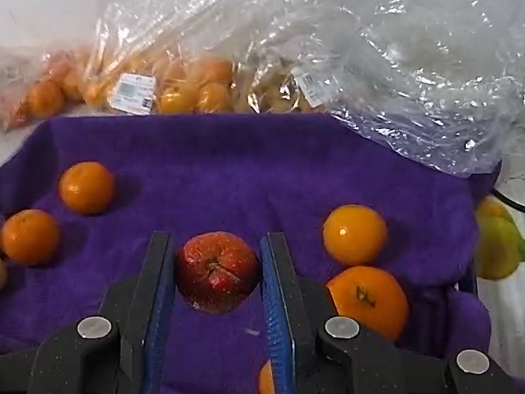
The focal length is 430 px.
Would the small red apple at pixel (215, 266) go between two walls 4.3 centimeters apart? Answer: Yep.
What's the distance from my viewpoint to the small red apple at pixel (215, 266)? No need to be exact. Answer: Approximately 11 centimeters.
